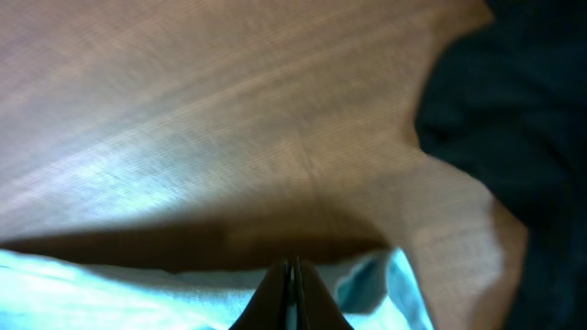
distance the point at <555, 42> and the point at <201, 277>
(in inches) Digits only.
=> 10.6
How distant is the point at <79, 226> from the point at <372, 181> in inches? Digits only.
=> 9.1
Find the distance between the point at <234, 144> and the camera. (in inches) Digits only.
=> 8.3
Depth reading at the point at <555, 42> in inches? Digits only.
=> 6.6
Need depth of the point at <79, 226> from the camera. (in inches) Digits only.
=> 9.3
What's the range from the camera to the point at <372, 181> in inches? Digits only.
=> 7.8
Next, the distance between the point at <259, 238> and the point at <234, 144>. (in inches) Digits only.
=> 2.7
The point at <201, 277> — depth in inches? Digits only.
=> 8.5
